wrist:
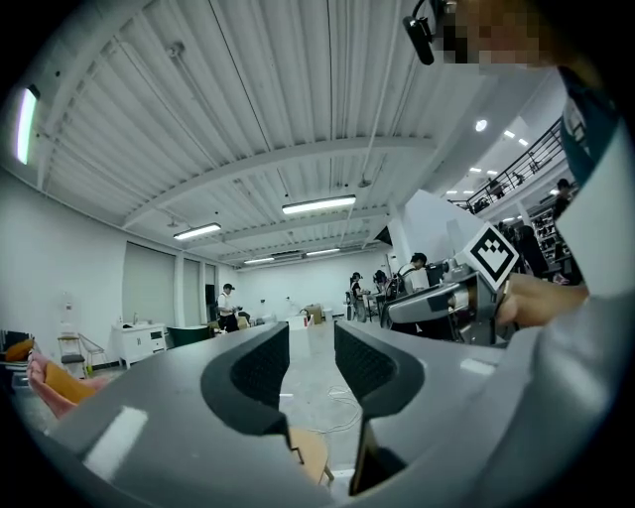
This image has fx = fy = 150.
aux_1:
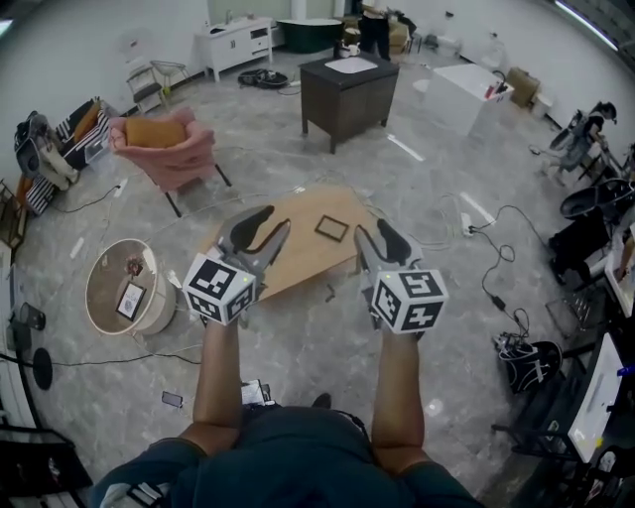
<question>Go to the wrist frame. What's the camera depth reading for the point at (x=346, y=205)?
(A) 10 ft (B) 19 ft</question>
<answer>(A)</answer>
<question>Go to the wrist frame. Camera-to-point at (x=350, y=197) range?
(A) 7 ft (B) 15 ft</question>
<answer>(A)</answer>
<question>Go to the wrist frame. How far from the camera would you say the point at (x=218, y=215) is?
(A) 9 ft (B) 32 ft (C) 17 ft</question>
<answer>(A)</answer>
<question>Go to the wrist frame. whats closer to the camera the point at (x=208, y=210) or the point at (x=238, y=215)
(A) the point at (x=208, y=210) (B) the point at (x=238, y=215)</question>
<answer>(A)</answer>
